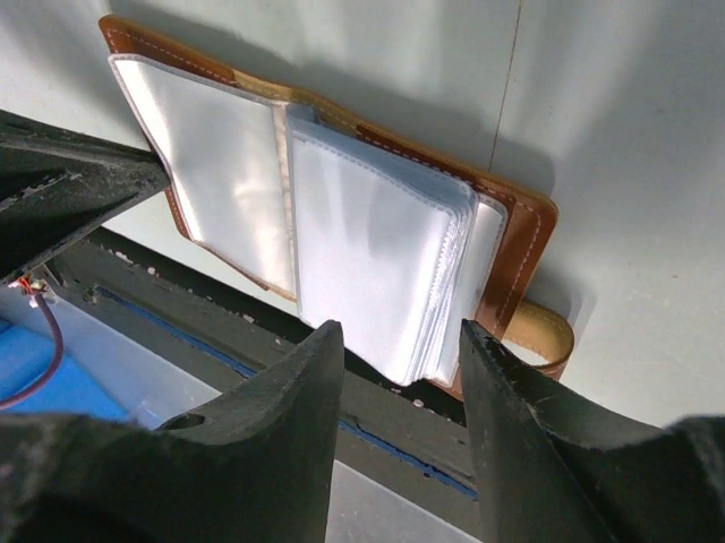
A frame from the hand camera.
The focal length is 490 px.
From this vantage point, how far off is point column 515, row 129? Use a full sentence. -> The camera is separated from point column 515, row 129 by 11.2 cm.
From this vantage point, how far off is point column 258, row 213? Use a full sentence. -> The camera is separated from point column 258, row 213 by 18.6 cm.
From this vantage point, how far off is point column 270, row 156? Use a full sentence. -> The camera is separated from point column 270, row 156 by 16.1 cm.
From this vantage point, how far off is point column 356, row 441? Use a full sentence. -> The camera is separated from point column 356, row 441 by 28.8 cm.
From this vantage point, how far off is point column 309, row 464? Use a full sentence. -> The camera is separated from point column 309, row 464 by 9.4 cm.
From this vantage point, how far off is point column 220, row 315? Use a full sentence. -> The camera is separated from point column 220, row 315 by 28.3 cm.
